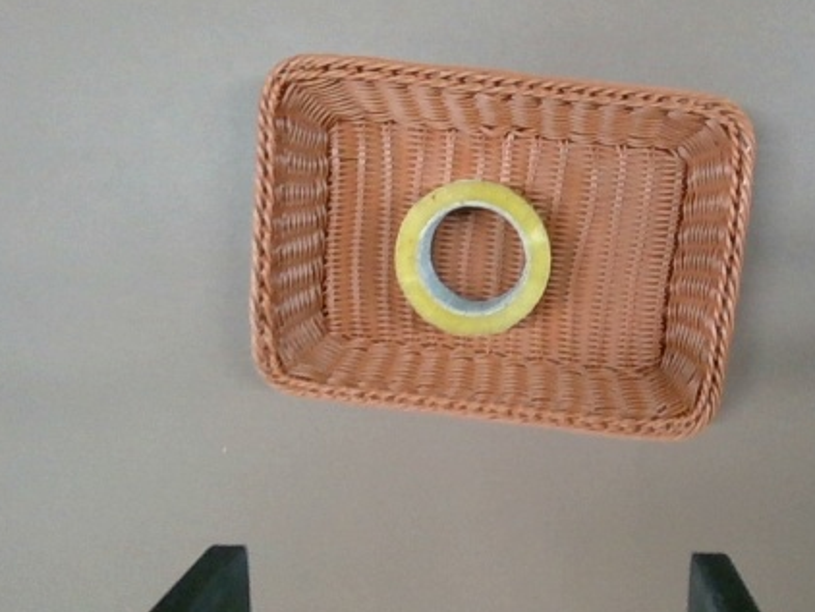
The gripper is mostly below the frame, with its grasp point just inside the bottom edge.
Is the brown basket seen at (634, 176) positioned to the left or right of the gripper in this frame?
right
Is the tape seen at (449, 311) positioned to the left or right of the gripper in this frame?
left
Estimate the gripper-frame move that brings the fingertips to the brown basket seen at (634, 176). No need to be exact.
right: 10 cm, up: 13 cm, forward: 42 cm
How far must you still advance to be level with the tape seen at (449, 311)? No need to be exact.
39 cm
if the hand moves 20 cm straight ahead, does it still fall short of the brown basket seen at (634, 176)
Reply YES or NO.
YES
